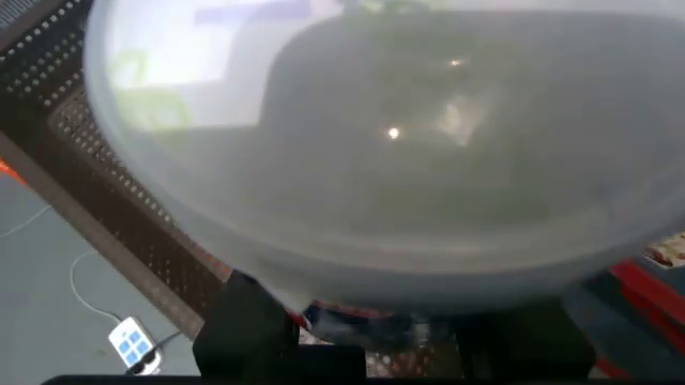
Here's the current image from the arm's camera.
Estimate how far pixel <72, 145> lies from pixel <71, 209> in the physical scene.
[A] 12.6 cm
[B] 23.1 cm
A

what is distance of pixel <71, 209> to the camera
[A] 6.7 cm
[B] 66.0 cm
[C] 30.7 cm
[D] 14.3 cm
C

How much distance separates the camera from pixel <40, 124>?
[A] 38.2 cm
[B] 68.6 cm
A

What is the distance between pixel <56, 72> and pixel <46, 32>, measured point to point?
[A] 2.5 cm
[B] 3.9 cm
[C] 1.6 cm
[D] 1.0 cm
B

Pixel <46, 32> — depth?
[A] 26.4 cm
[B] 37.6 cm
[C] 53.6 cm
[D] 76.5 cm
B

Please report the distance between the lens and pixel <37, 59>.
[A] 37.7 cm
[B] 59.8 cm
[C] 23.7 cm
A

pixel <56, 72> further than 97 cm from cam
[A] Yes
[B] No
B

